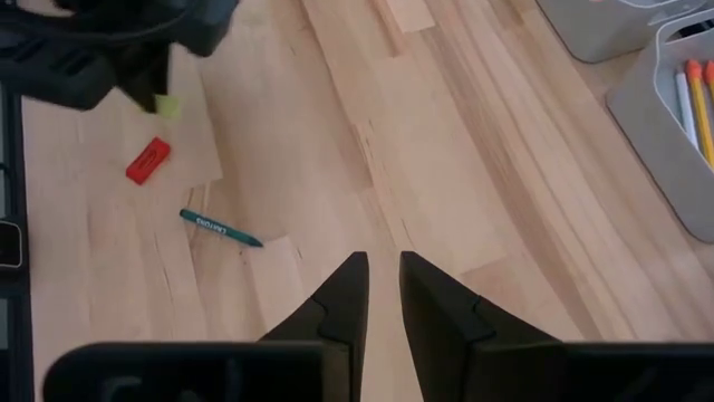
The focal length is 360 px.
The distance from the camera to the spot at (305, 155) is 14.5 inches.
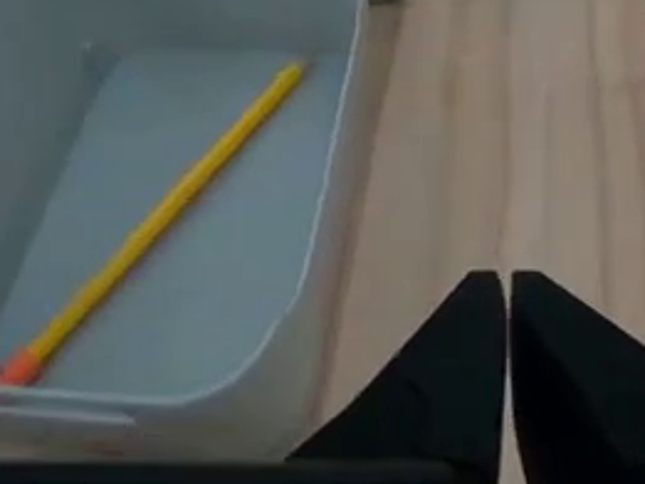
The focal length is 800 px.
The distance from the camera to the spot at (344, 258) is 12.1 inches.
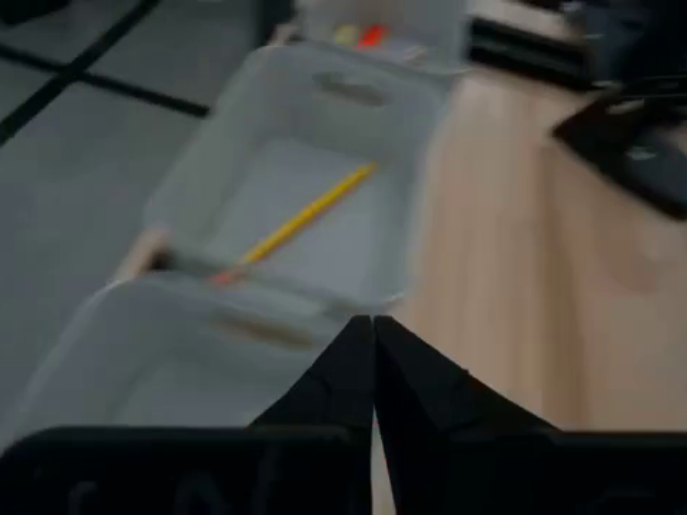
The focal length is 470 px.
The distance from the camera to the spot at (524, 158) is 17.3 inches.
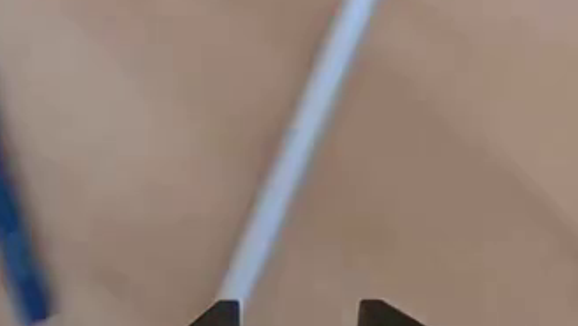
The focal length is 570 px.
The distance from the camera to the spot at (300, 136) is 5.6 inches.
